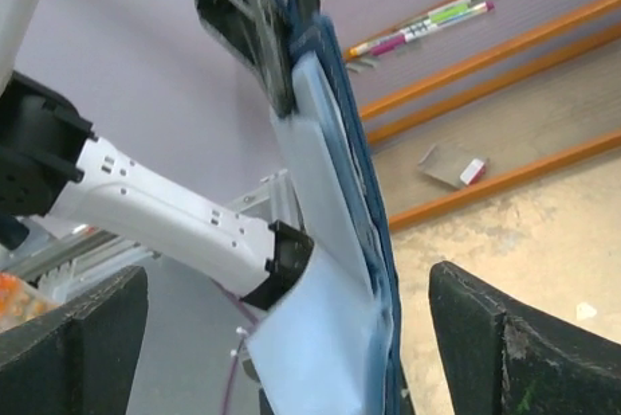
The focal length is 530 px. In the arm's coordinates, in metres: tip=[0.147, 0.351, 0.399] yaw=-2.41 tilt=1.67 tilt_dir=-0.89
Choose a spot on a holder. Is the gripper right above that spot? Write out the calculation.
Holder: at (369, 222)
Spot straight below the gripper: (343, 336)
Error right in the picture ≈ 0.027 m
Error up in the picture ≈ 0.007 m
Picture right, in the arm's axes = (cos(yaw), sin(yaw)) = (cos(-2.41), sin(-2.41)) = (-0.744, -0.668)
Picture up, in the arm's axes = (-sin(yaw), cos(yaw)) = (0.668, -0.744)
Move = error right × picture right + error up × picture up = 0.027 × (-0.744, -0.668) + 0.007 × (0.668, -0.744) = (-0.015, -0.023) m
Target = tip + move = (0.147, 0.351) + (-0.015, -0.023) = (0.132, 0.328) m
Length of the move = √((-0.015)² + (-0.023)²) = 0.027 m
Lined up (within 0.02 m)? 0.027 ≥ 0.02, so no
